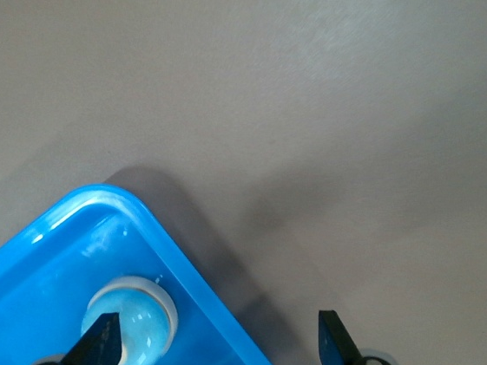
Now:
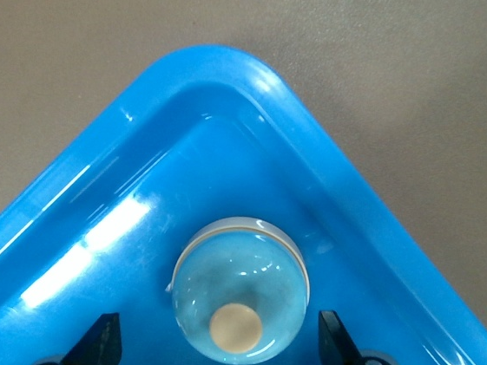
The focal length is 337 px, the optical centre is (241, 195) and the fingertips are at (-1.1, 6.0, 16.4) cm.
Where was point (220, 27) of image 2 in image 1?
[126, 156]
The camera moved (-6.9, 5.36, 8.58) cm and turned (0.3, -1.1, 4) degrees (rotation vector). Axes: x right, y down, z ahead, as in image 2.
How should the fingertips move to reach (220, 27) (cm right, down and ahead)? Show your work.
Same point in image 1: (126, 156)
Lens distortion: small
Without the rotation = (126, 156) rotated by (-0.3, 1.1, -4) degrees = (131, 166)
Disparity in y = 166 - 27 = 139 px
Pixels from centre = 166 - 195 = -29 px
Depth = (focal length * move down - pixels from centre * move ahead) / disparity = (337 * 5.36 - (-29) * 8.58) / 139 = (1806.32 - (-248.82)) / 139 = 2055.14 / 139 = 14.8 cm
Right of the camera = (x - centre x) * depth / focal length = (220 - 241) * 14.8 / 337 = -0.9 cm
Down from the camera = (y - centre y) * depth / focal length = (27 - 195) * 14.8 / 337 = -7.4 cm
From the fingertips = (right, down, depth) - fingertips = (-0.9, -7.4, 14.8) - (-1.1, 6.0, 16.4) = (0.2, -13.4, -1.6) cm
If I closed now, would that point be between the fingertips? no
